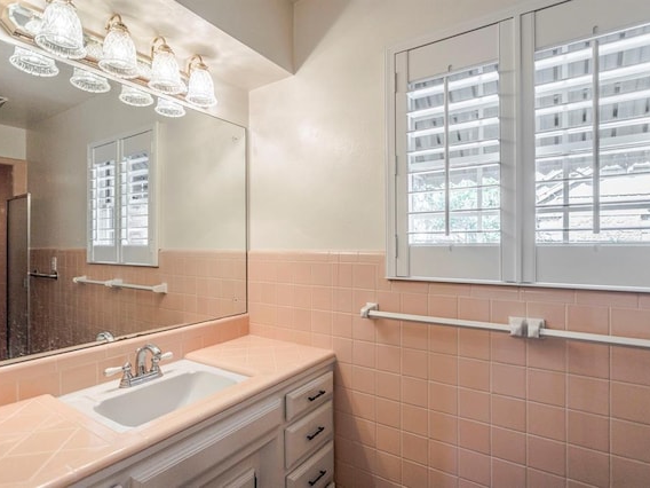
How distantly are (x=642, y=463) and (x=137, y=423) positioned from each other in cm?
161

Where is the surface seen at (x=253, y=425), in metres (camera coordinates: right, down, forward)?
(-0.23, 0.60, 1.16)

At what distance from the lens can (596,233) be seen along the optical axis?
3.51 feet

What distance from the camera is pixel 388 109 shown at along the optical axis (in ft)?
4.74

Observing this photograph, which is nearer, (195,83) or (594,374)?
(594,374)

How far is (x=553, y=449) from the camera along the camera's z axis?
1156 millimetres

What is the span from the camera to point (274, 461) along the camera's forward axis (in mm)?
1246

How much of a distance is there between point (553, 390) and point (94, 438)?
1.35 m

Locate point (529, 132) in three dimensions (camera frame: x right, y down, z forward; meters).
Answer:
(0.69, -0.38, 1.17)

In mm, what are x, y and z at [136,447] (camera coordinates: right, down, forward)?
(-444, 480, 841)

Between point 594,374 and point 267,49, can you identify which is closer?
point 594,374

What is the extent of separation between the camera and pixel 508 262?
3.95 feet

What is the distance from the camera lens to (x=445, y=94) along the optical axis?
4.31 ft

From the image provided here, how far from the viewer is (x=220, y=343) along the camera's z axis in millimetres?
1734

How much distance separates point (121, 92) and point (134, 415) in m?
1.22

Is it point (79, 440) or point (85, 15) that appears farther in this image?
point (85, 15)

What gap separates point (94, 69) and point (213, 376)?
126 centimetres

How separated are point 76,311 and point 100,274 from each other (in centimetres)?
15

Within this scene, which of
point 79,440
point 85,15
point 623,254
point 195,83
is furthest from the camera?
point 195,83

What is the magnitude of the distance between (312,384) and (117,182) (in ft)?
3.73

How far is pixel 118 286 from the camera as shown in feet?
4.66

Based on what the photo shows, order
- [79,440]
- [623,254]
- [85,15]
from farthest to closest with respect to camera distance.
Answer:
[85,15] > [623,254] > [79,440]

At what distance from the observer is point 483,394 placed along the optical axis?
4.17ft
